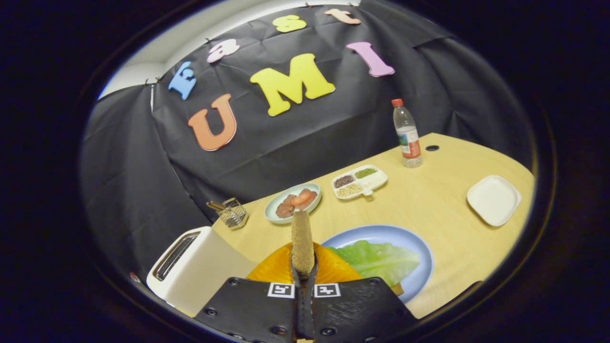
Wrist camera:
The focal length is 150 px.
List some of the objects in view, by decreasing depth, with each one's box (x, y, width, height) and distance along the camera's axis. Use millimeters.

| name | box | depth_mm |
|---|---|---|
| orange foam letter | [188, 94, 48, 57] | 712 |
| yellow foam letter | [250, 53, 86, 63] | 604 |
| metal wire basket | [217, 198, 32, 32] | 485 |
| sliced meat | [276, 194, 20, 24] | 472 |
| white divided tray | [331, 165, 57, 35] | 415 |
| plastic bottle | [391, 99, 31, 69] | 346 |
| green lettuce leaf | [329, 240, 90, 47] | 148 |

